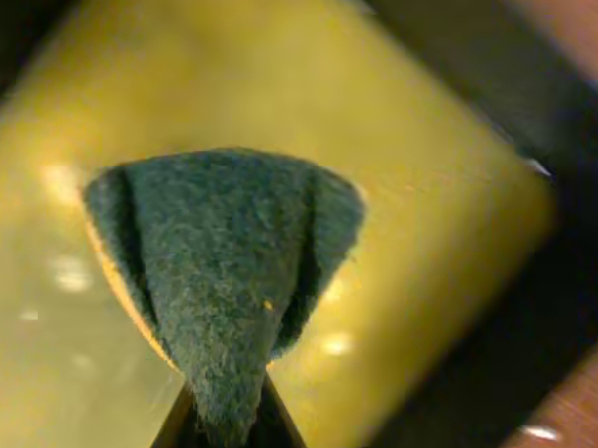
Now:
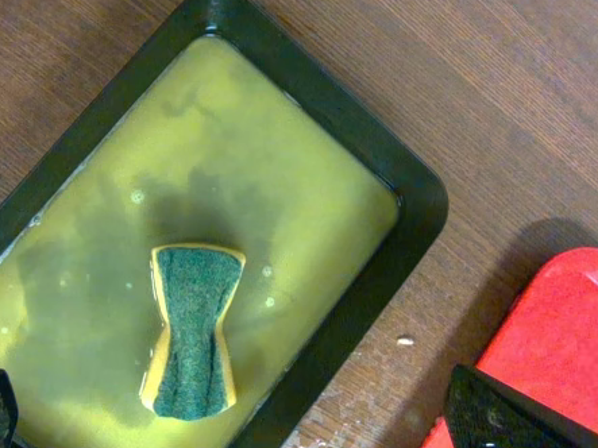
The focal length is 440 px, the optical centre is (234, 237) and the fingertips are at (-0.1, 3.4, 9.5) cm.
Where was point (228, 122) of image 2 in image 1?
[234, 52]
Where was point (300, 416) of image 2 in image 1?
out of view
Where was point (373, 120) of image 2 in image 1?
[516, 18]
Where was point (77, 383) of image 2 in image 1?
out of view
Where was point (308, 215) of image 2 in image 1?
[377, 234]
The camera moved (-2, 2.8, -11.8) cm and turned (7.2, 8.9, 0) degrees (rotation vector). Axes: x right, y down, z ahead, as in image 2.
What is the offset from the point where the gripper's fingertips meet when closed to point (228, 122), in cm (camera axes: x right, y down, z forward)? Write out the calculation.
In image 1: (234, 52)
Lens distortion: small
Corrected for the turn = (234, 52) rotated by (-7.2, -8.9, 0) degrees = (167, 112)
Shift in x = 167 - 228 = -61 px
Pixels from centre = 167 - 234 = -67 px
Depth = (focal length * move right - pixels from centre * move ahead) / shift = (440 * (-2) - (-67) * (-11.8)) / (-61) = (-880 - 790.6) / (-61) = -1670.6 / (-61) = 27.4 cm
Right of the camera = (x - centre x) * depth / focal length = (228 - 234) * 27.4 / 440 = -0.4 cm
Down from the camera = (y - centre y) * depth / focal length = (122 - 237) * 27.4 / 440 = -7.2 cm
From the fingertips = (right, down, depth) - fingertips = (-0.4, -7.2, 27.4) - (-0.1, 3.4, 9.5) = (-0.3, -10.6, 17.9) cm
Between the fingers? no
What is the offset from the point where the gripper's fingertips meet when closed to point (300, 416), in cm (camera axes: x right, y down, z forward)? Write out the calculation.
In image 1: out of view, so can't triangulate
Estimated depth ≈ 23.2 cm
Right of the camera = (x - centre x) * depth / focal length = (300 - 234) * 23.2 / 440 = 3.5 cm
Down from the camera = (y - centre y) * depth / focal length = (416 - 237) * 23.2 / 440 = 9.4 cm
From the fingertips = (right, down, depth) - fingertips = (3.5, 9.4, 23.2) - (-0.1, 3.4, 9.5) = (3.6, 6.0, 13.7) cm
Between the fingers? no
